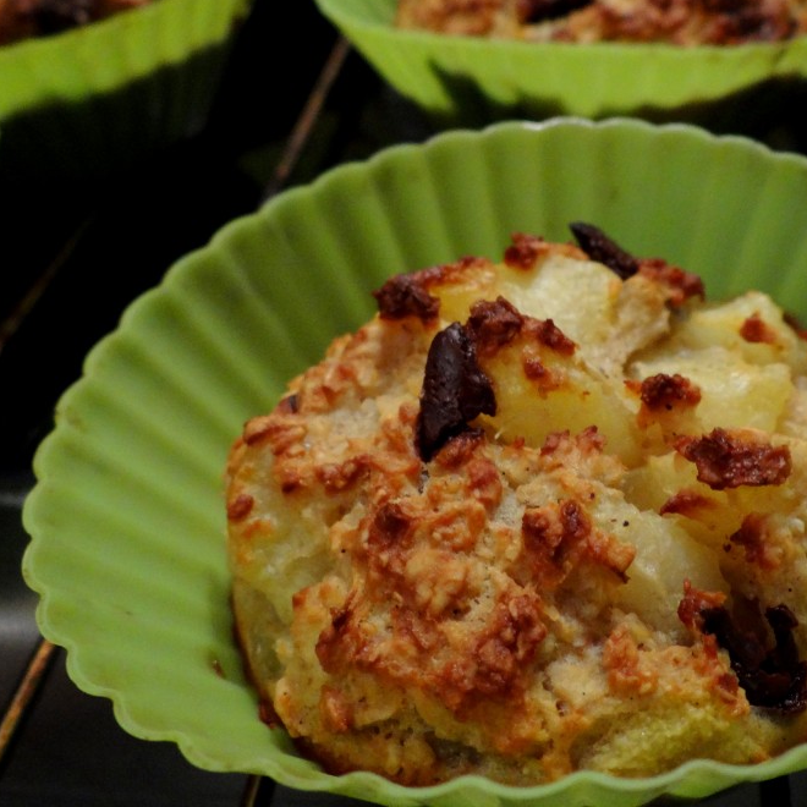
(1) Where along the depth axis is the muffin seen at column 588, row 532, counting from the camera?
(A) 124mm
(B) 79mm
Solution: (A)
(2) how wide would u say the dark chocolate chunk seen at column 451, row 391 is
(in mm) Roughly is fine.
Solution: 6mm.
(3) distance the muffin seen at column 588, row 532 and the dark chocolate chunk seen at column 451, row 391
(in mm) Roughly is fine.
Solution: 16mm.
